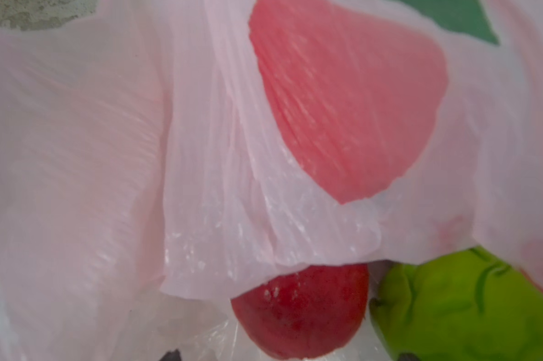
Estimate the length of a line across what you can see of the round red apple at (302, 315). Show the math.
True span ~ 5.2 cm
Edge pixels: (247, 333), (367, 295)
Apparent span = sqrt((367 - 247)**2 + (333 - 295)**2) = 126 px
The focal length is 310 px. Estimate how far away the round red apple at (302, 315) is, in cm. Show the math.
Distance = focal length * true span / apparent span = 310 * 5.2 / 126 = 12.8 cm
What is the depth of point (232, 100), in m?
0.08
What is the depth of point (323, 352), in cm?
12.7
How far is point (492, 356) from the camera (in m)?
0.11
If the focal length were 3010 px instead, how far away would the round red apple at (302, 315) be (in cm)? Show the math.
Distance = focal length * true span / apparent span = 3010 * 5.2 / 126 = 124.2 cm
